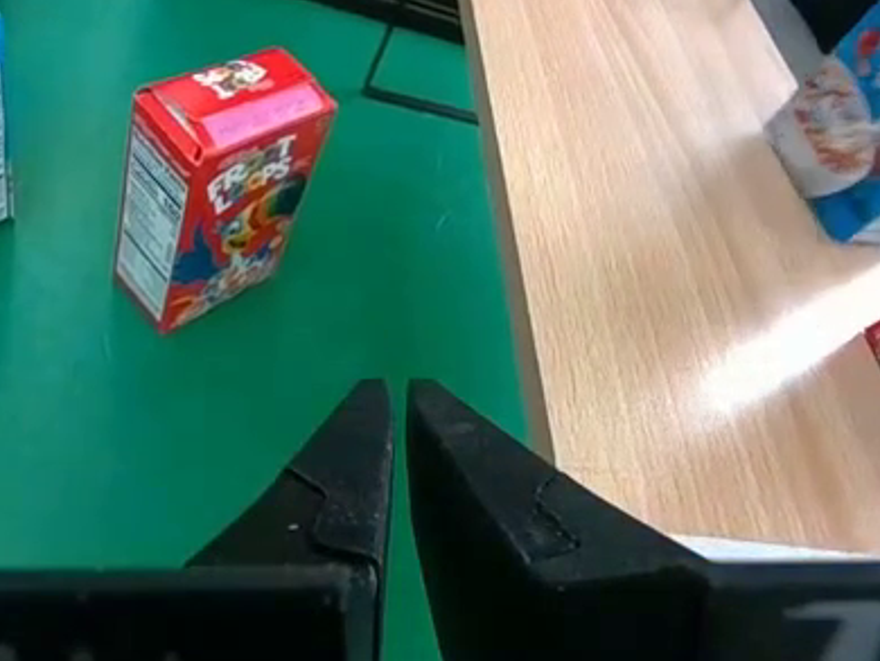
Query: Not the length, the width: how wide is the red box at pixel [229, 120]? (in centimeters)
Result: 7.7 centimeters
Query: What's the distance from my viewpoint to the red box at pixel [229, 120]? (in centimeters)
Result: 27.2 centimeters
